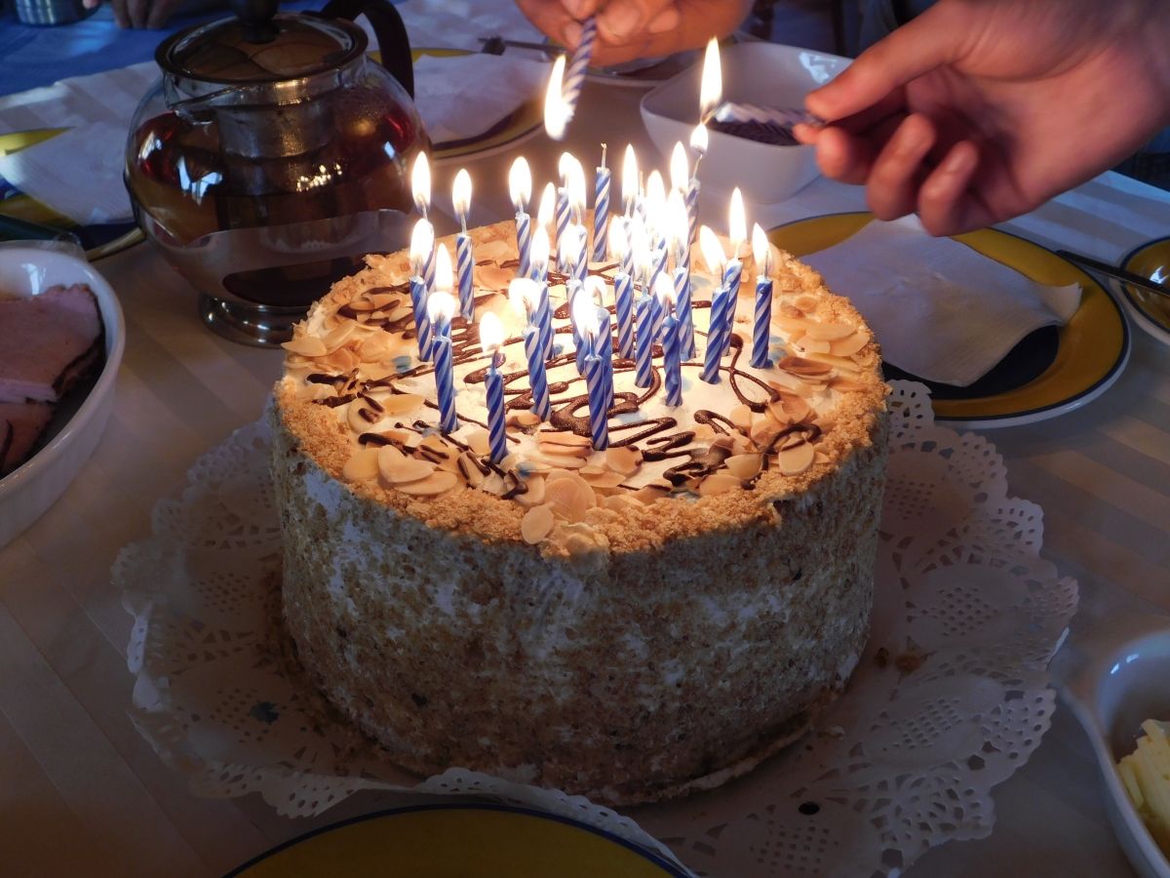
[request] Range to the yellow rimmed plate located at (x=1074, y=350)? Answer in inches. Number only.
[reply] 27.8
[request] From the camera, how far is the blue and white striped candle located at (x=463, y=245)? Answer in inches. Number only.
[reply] 24.1
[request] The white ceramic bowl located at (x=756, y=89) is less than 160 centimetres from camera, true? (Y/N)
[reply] Y
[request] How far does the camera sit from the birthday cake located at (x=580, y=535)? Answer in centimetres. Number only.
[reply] 49.8
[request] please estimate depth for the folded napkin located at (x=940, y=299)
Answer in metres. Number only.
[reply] 0.733
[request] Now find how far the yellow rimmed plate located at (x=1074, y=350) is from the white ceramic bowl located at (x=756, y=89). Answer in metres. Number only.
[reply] 0.306
